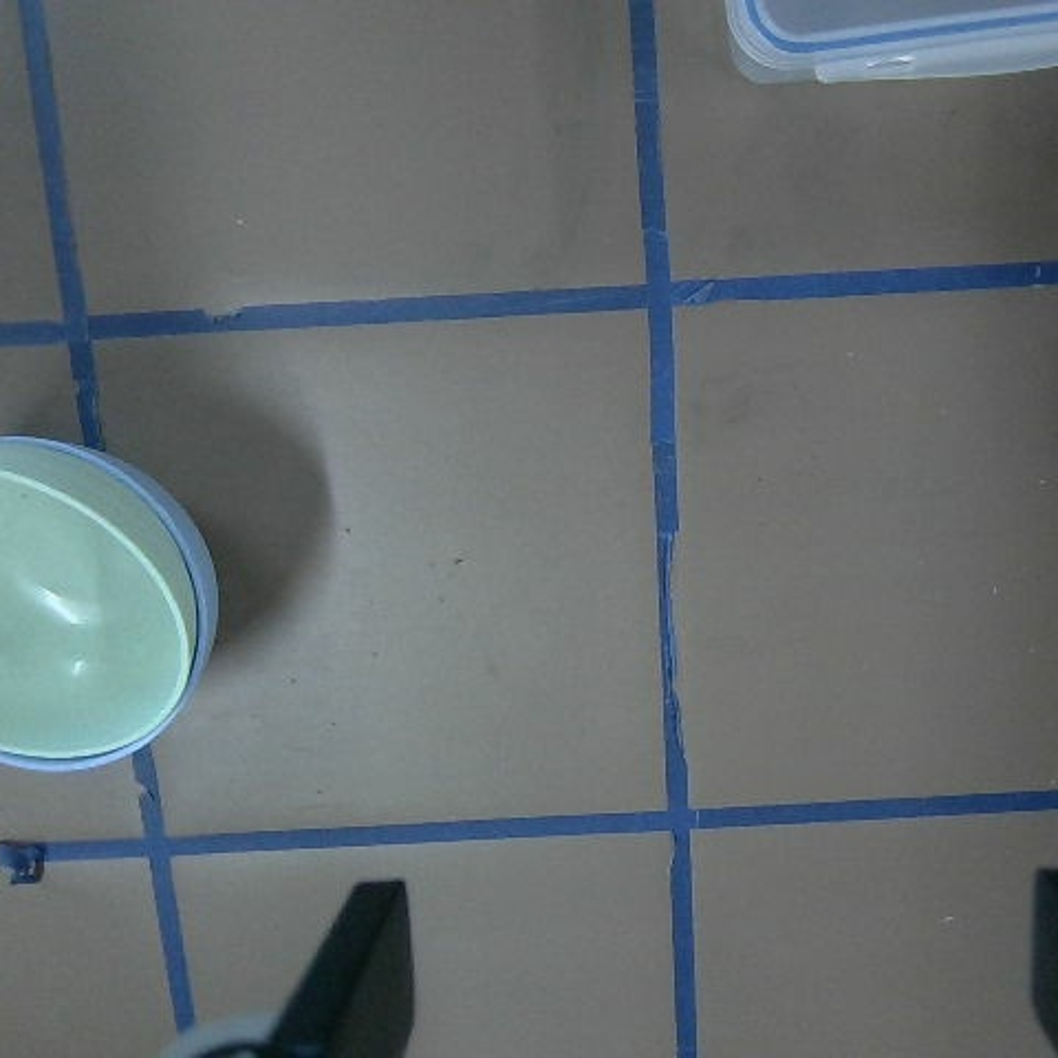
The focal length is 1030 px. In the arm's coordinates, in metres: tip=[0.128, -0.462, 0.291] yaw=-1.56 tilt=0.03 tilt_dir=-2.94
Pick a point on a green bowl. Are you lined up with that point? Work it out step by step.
Green bowl: pixel (65, 616)
Going straight down, the gripper lands at: (664, 566)
Error right in the picture ~ -0.253 m
Error up in the picture ~ -0.011 m
Picture right, in the arm's axes = (cos(yaw), sin(yaw)) = (cos(-1.56), sin(-1.56)) = (0.011, -1.000)
Picture up, in the arm's axes = (-sin(yaw), cos(yaw)) = (1.000, 0.011)
Move = error right * picture right + error up * picture up = -0.253 * (0.011, -1.000) + (-0.011) * (1.000, 0.011) = (-0.014, 0.253) m
Target = tip + move = (0.128, -0.462) + (-0.014, 0.253) = (0.114, -0.209) m
Distance to move = sqrt((-0.014)**2 + 0.253**2) = 0.253 m
Lined up (within 0.02 m)? 0.253 >= 0.02, so no
